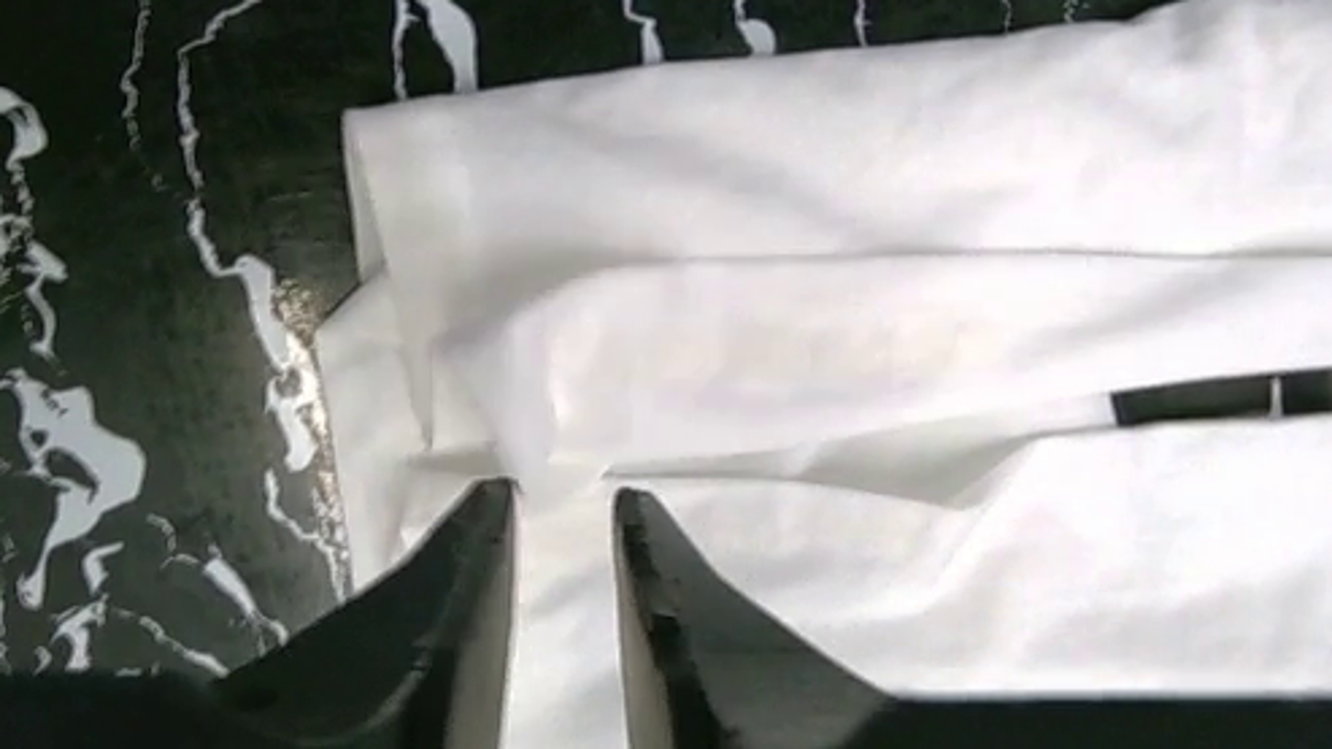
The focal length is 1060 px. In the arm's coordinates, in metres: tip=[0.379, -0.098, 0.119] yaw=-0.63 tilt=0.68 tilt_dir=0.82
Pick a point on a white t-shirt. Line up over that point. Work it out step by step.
White t-shirt: at (928, 339)
Going straight down, the gripper lands at: (524, 377)
Gap right in the picture ≈ 0.097 m
Gap up in the picture ≈ 0.009 m
Picture right, in the arm's axes = (cos(yaw), sin(yaw)) = (cos(-0.63), sin(-0.63)) = (0.808, -0.589)
Picture up, in the arm's axes = (-sin(yaw), cos(yaw)) = (0.589, 0.808)
Move = gap right × picture right + gap up × picture up = 0.097 × (0.808, -0.589) + 0.009 × (0.589, 0.808) = (0.084, -0.050) m
Target = tip + move = (0.379, -0.098) + (0.084, -0.050) = (0.463, -0.148) m
Length of the move = √(0.084² + (-0.050)²) = 0.098 m
Lined up to begin with (within 0.02 m)? 0.098 ≥ 0.02, so no
